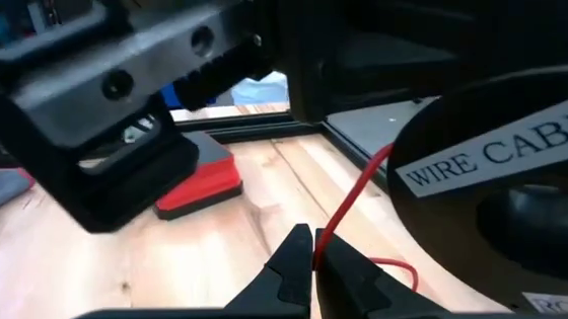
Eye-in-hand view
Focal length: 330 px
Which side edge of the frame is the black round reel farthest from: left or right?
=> left
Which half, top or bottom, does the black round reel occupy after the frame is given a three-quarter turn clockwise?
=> top
